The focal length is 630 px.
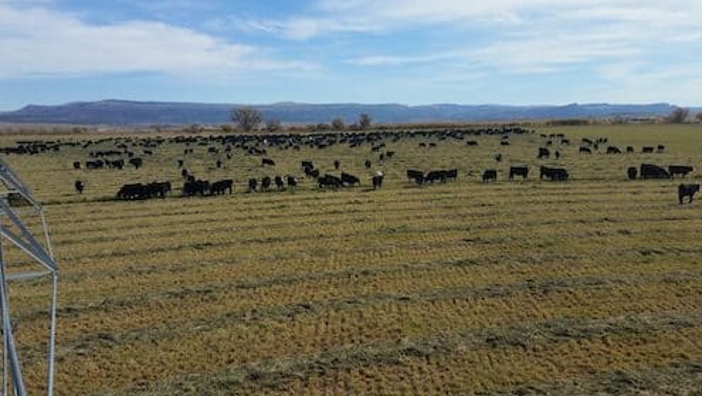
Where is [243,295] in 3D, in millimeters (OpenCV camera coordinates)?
(-2869, 2600, 16785)

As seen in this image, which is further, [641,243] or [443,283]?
[641,243]

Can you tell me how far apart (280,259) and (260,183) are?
19.4 meters

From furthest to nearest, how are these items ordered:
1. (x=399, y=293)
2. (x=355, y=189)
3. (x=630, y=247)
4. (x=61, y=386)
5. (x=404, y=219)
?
(x=355, y=189)
(x=404, y=219)
(x=630, y=247)
(x=399, y=293)
(x=61, y=386)

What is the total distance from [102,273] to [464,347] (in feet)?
38.2

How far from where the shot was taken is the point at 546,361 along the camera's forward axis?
1251 cm

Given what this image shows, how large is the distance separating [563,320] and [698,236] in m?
11.0

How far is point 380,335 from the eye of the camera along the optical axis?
1392 cm

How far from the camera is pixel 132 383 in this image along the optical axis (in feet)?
38.6

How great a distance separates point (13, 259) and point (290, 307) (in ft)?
36.0

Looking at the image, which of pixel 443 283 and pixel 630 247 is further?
pixel 630 247

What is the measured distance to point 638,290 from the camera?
16642 mm

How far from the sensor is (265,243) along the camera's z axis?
2288 centimetres

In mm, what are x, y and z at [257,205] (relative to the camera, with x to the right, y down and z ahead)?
(-4662, 352, 31315)

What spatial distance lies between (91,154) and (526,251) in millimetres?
51744

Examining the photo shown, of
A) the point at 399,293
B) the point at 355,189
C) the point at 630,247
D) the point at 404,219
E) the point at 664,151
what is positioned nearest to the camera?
the point at 399,293

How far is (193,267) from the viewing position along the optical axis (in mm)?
19707

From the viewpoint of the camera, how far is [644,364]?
1235 cm

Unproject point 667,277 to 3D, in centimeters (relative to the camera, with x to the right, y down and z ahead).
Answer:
(868, 218, 1764)

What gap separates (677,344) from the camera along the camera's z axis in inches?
521

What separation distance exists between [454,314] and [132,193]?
78.4 feet

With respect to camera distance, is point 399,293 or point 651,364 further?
point 399,293

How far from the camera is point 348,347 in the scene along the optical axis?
1334 cm
